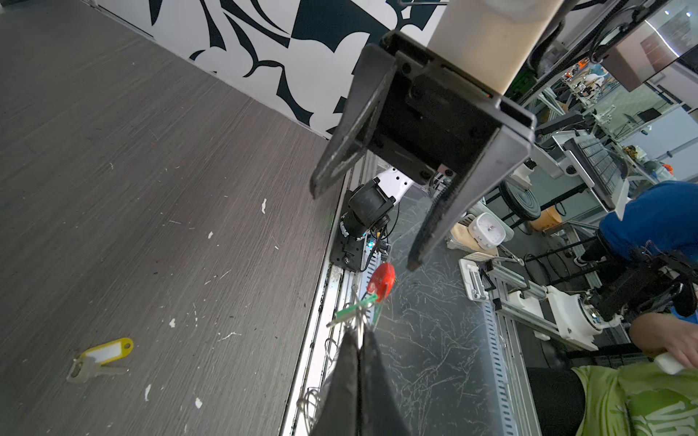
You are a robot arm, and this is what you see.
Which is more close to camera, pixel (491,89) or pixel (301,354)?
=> Pixel (491,89).
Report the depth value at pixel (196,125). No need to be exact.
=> 525 millimetres.
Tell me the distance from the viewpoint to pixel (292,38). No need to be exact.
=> 596 millimetres.
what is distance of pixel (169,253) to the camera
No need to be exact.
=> 387 millimetres.
